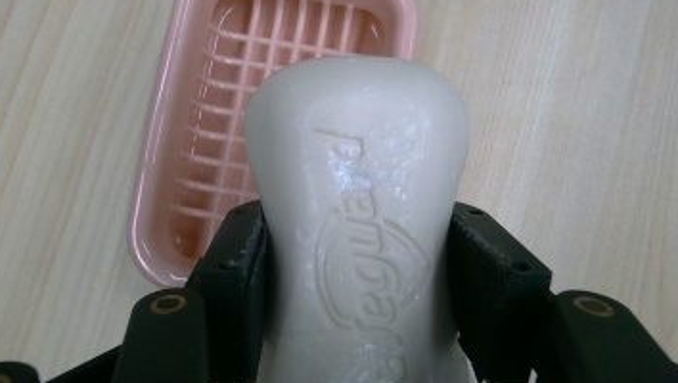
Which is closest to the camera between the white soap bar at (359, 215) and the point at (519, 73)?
The white soap bar at (359, 215)
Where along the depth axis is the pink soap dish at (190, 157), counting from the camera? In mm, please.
150 mm
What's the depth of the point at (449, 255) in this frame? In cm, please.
8.6 cm
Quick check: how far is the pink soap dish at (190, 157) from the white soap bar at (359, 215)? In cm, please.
9.8 cm
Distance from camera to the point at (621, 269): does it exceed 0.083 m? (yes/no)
Yes
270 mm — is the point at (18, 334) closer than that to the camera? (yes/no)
Yes
